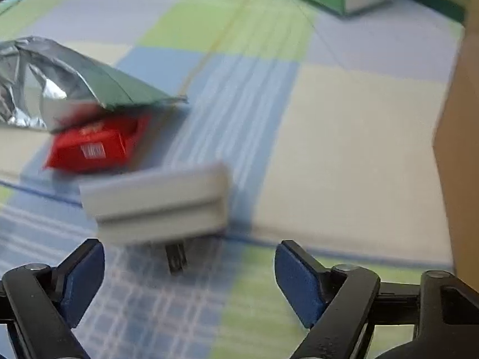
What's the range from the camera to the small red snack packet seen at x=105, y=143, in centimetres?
Around 22.7 cm.

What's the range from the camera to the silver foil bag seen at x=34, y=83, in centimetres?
Around 25.5 cm.

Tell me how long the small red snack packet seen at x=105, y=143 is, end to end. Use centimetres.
Around 5.8 cm.

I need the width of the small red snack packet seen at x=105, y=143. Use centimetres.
Around 2.7 cm.

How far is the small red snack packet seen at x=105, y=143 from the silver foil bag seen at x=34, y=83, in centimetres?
Around 7.2 cm.

